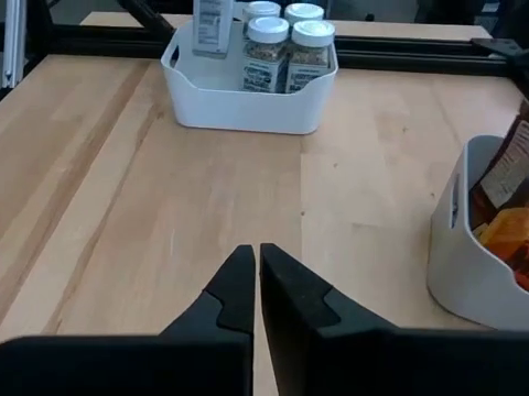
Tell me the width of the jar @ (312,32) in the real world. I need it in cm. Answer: 4.2 centimetres
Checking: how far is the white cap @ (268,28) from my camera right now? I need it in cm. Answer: 38.6 centimetres
